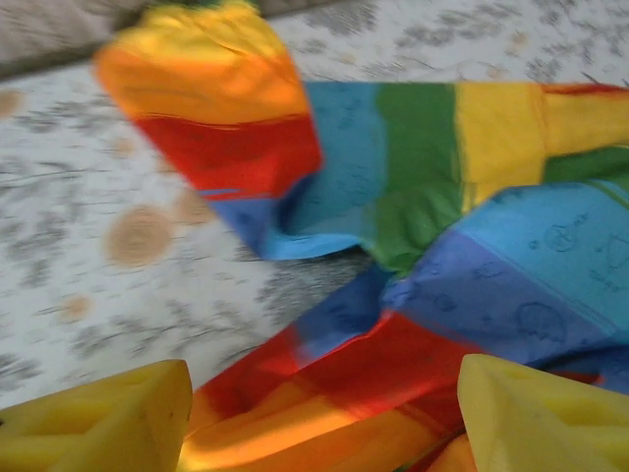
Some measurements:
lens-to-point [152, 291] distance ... 21.7 centimeters
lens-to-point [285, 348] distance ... 18.2 centimeters
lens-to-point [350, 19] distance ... 30.2 centimeters
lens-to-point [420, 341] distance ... 18.2 centimeters
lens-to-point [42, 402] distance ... 7.1 centimeters
